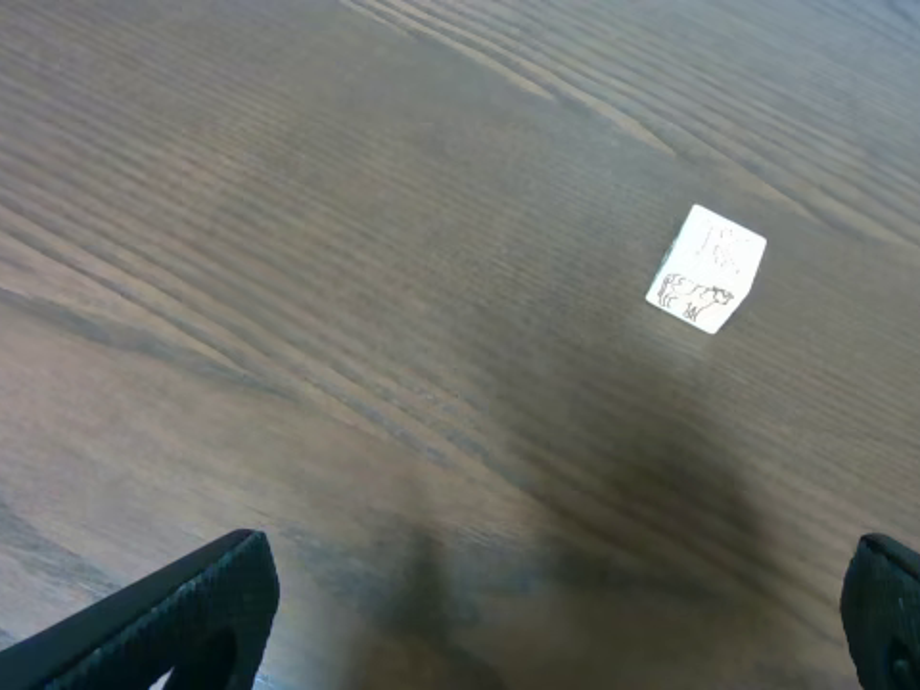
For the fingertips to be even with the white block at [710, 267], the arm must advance 13.7cm.
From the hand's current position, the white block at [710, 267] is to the right.
